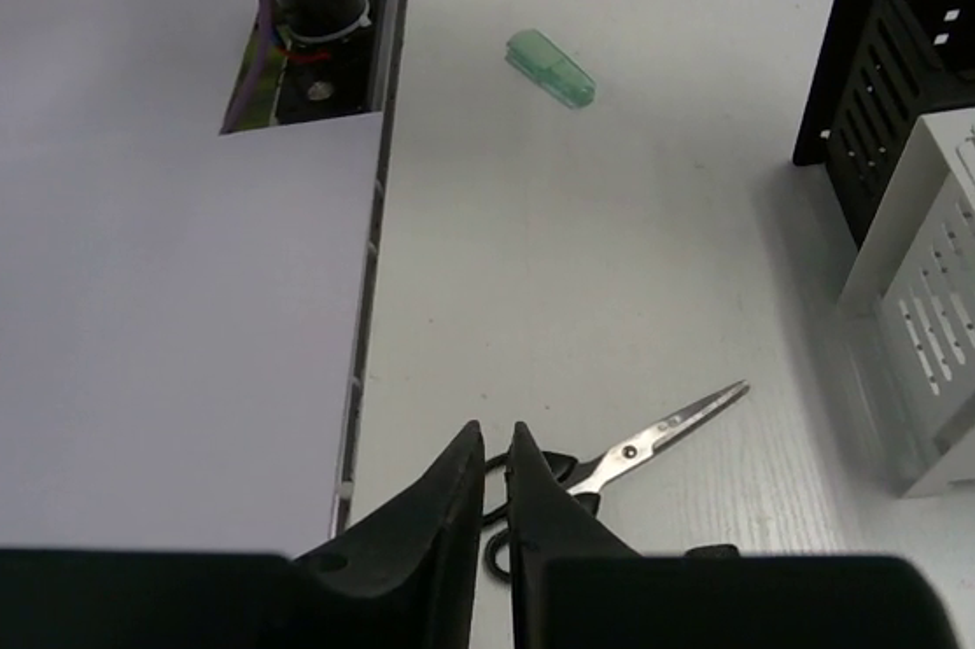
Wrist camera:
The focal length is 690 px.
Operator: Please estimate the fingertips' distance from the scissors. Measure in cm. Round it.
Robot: About 19 cm
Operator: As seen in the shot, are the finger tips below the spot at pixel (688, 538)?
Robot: No
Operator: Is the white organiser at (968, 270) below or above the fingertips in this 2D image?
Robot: Above
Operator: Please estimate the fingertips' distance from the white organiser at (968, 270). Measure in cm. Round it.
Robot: About 20 cm
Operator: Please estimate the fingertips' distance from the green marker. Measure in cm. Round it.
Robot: About 41 cm
